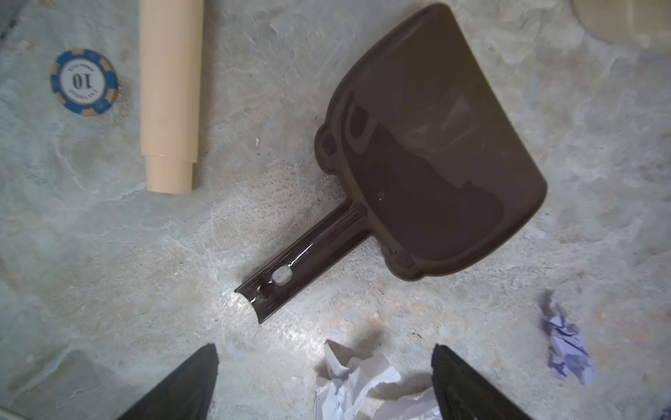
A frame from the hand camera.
the dustpan handle near (307, 256) depth along approach from the fingertips (centimetres) ... 8.4
the dustpan handle near (307, 256) lateral offset from jaws (centimetres; use signs: + is left) ... +1.1
